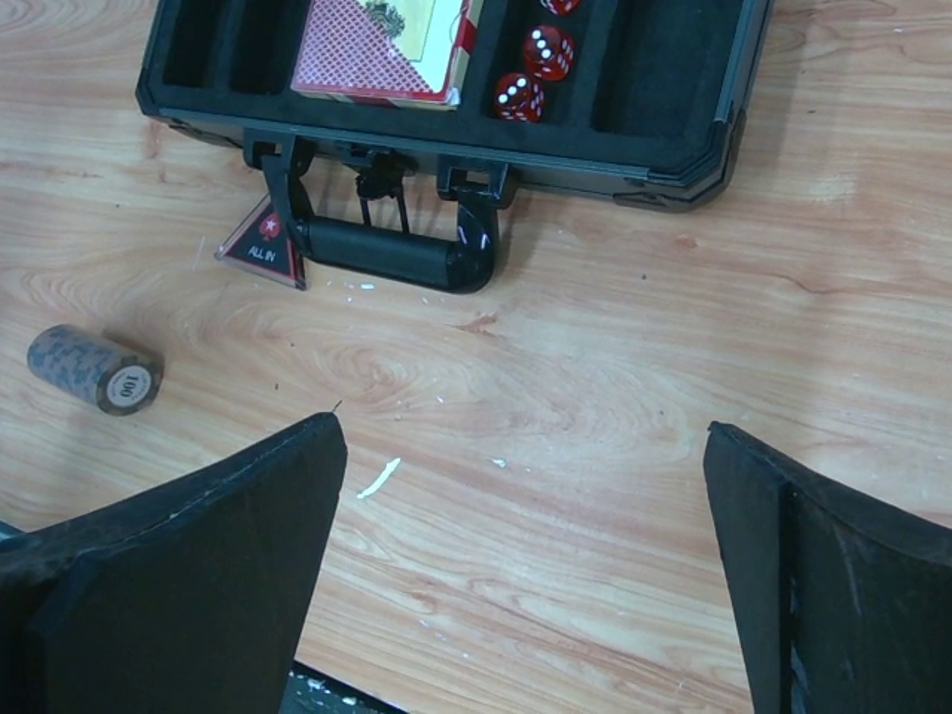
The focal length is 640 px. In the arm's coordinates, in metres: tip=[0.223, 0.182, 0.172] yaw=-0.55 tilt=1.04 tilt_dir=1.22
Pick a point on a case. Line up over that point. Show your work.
Case: at (634, 140)
Spot straight below the gripper: (649, 432)
Offset right in the picture: about 0.008 m, after correcting for the viewing angle (in raw pixels, the point is left of the landing spot)
Offset up in the picture: about 0.117 m
Picture right, in the arm's axes = (cos(yaw), sin(yaw)) = (cos(-0.55), sin(-0.55)) = (0.853, -0.523)
Picture up, in the arm's axes = (-sin(yaw), cos(yaw)) = (0.523, 0.853)
Move = offset right * picture right + offset up * picture up = 0.008 * (0.853, -0.523) + 0.117 * (0.523, 0.853) = (0.068, 0.096) m
New position = tip + move = (0.223, 0.182) + (0.068, 0.096) = (0.291, 0.278) m
Length of the move = sqrt(0.068^2 + 0.096^2) = 0.118 m
Lined up to begin with (within 0.02 m)? 0.118 >= 0.02, so no
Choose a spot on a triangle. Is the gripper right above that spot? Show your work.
Triangle: at (262, 252)
Spot straight below the gripper: (649, 432)
Offset right in the picture: about -0.226 m
Offset up in the picture: about 0.108 m
Picture right, in the arm's axes = (cos(yaw), sin(yaw)) = (cos(-0.55), sin(-0.55)) = (0.853, -0.523)
Picture up, in the arm's axes = (-sin(yaw), cos(yaw)) = (0.523, 0.853)
Move = offset right * picture right + offset up * picture up = -0.226 * (0.853, -0.523) + 0.108 * (0.523, 0.853) = (-0.136, 0.210) m
New position = tip + move = (0.223, 0.182) + (-0.136, 0.210) = (0.087, 0.392) m
Length of the move = sqrt((-0.136)^2 + 0.210^2) = 0.250 m
Lined up (within 0.02 m)? 0.250 >= 0.02, so no
